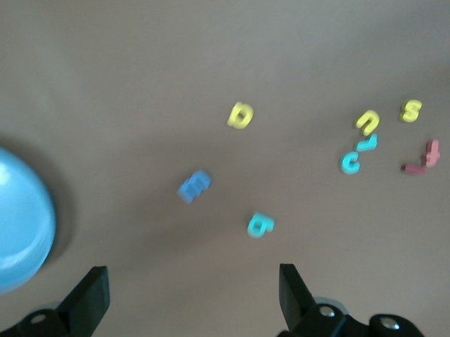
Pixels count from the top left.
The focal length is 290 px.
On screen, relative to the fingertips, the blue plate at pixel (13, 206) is higher.
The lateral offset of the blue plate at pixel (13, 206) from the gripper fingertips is 24.7 centimeters left.
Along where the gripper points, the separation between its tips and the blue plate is 20.2 centimeters.
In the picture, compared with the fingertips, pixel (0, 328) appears lower.
